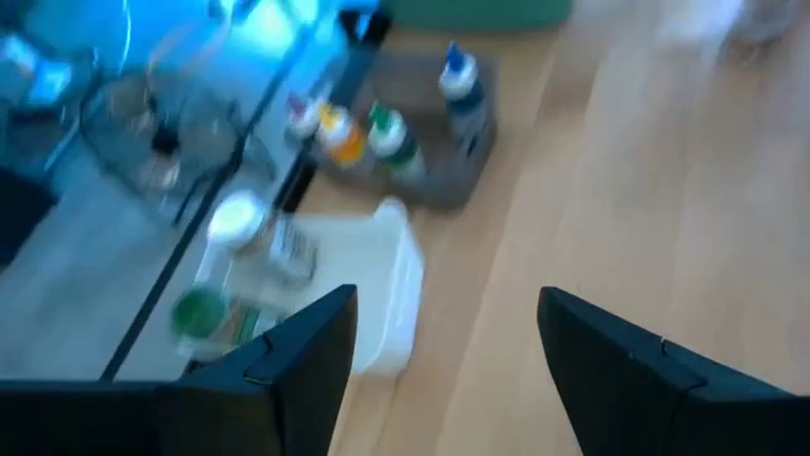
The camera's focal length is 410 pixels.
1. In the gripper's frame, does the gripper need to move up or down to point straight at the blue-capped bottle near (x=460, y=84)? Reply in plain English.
For pointing at the blue-capped bottle near (x=460, y=84), the required vertical shift in the tool frame is up.
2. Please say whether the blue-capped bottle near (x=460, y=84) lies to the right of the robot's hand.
Yes
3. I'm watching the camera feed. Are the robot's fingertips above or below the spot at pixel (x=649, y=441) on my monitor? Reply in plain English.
The robot's fingertips appear above the spot at pixel (x=649, y=441) in the photo.
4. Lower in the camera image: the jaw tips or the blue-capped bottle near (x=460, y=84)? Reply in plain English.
In the camera image, the jaw tips appear lower than the blue-capped bottle near (x=460, y=84).
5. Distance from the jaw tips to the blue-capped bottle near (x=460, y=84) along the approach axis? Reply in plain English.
The along-axis distance from the fingertips to the blue-capped bottle near (x=460, y=84) works out to 28.9 cm.
